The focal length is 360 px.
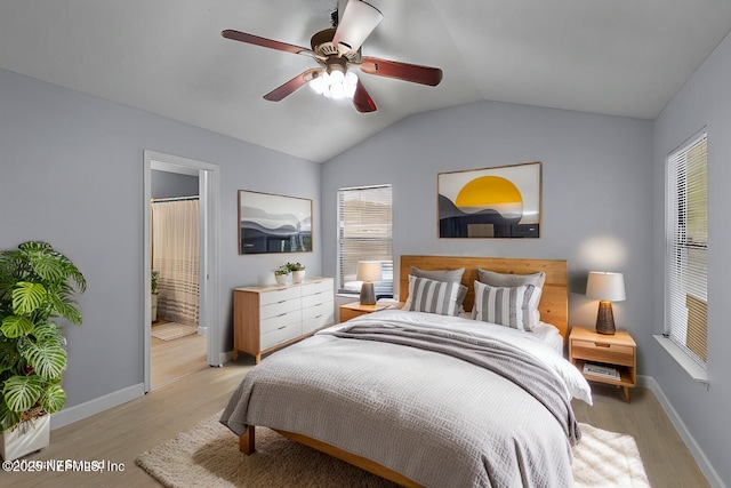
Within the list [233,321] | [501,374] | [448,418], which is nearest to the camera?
[448,418]

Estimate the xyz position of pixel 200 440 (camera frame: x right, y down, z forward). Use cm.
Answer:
(-110, 131, 238)

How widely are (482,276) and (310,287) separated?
2.07 meters

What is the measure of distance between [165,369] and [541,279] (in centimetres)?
383

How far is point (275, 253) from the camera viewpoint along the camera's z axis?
14.6ft

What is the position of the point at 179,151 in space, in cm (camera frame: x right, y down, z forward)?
(-175, -87, 337)

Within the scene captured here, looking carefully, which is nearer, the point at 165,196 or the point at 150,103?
the point at 150,103

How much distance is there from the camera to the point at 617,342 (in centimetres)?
295

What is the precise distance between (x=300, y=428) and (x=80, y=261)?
2.13 m

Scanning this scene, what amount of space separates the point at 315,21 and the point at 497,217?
2538mm

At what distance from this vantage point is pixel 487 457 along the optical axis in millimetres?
1417

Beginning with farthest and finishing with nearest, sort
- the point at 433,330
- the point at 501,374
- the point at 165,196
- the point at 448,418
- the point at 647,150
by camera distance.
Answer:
1. the point at 165,196
2. the point at 647,150
3. the point at 433,330
4. the point at 501,374
5. the point at 448,418

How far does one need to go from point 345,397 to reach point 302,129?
311 cm

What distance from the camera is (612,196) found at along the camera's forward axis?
10.8 ft

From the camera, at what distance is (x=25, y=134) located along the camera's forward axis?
7.91 feet

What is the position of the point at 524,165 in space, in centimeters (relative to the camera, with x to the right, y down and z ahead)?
(163, -81, 367)

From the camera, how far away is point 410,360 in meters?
2.12

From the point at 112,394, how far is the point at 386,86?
3612 mm

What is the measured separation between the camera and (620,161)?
325 centimetres

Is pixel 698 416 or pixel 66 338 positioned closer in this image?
pixel 698 416

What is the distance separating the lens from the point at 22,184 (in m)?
2.39

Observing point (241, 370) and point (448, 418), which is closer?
point (448, 418)

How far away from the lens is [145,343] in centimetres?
311
